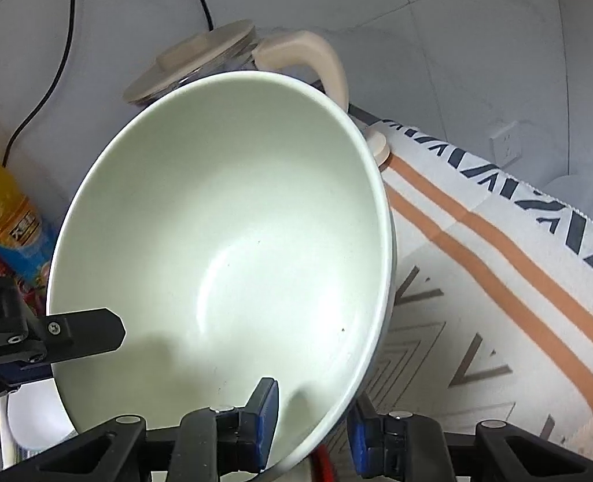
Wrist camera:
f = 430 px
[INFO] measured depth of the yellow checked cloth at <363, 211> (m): yellow checked cloth not found
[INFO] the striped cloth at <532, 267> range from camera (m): 0.30
